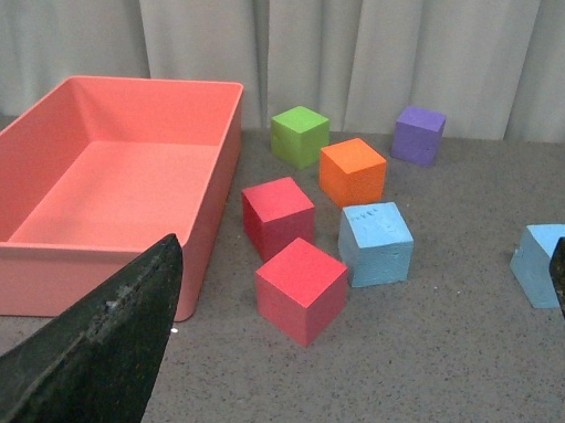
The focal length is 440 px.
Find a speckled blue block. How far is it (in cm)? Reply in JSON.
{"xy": [375, 242], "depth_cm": 42.6}
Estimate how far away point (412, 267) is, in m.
0.481
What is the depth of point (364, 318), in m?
0.422
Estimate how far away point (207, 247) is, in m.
0.446
